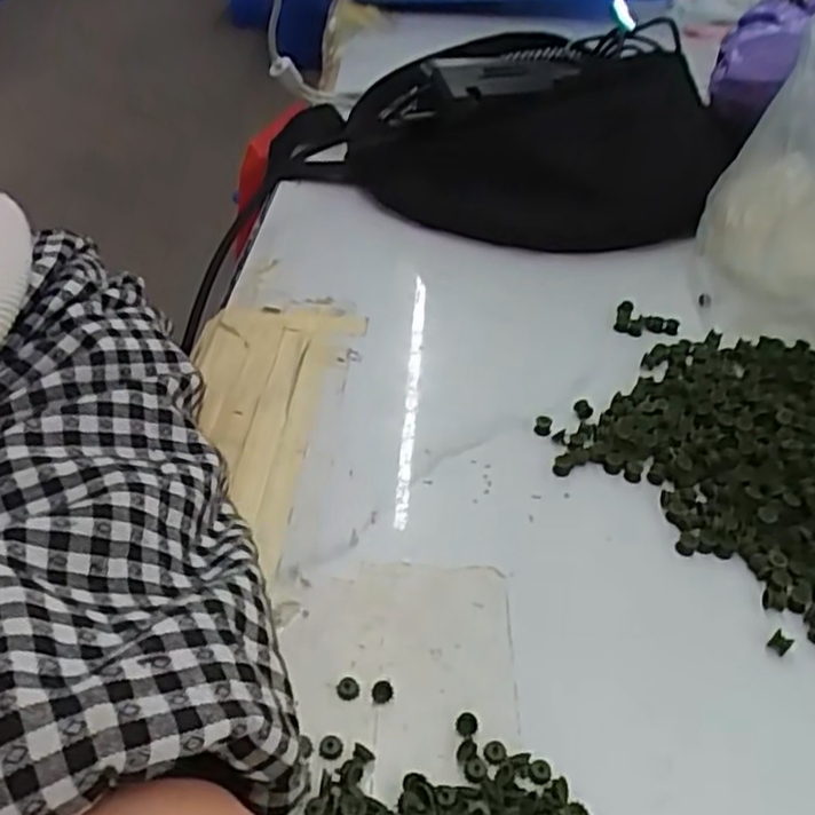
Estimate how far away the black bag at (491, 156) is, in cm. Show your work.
Edge pixels: (302, 177), (734, 138)
True size ≈ 28.3 cm
Size in the image = √((734 − 302)² + (177 − 138)²) = 434 px
Focal length ≈ 810 px
Distance from the camera = focal length × true size / size in the image = 810 × 28.3 / 434 = 52.8 cm
